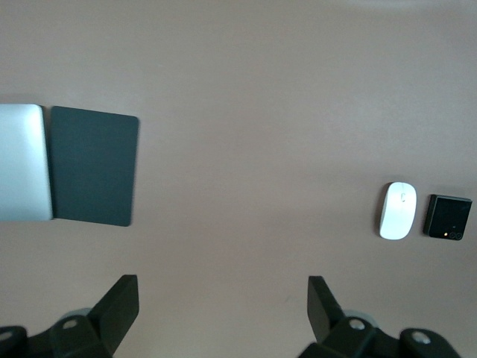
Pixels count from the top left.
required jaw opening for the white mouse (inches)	2.4
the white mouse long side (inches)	4.4
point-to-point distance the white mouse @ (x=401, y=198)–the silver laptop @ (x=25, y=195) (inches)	27.4
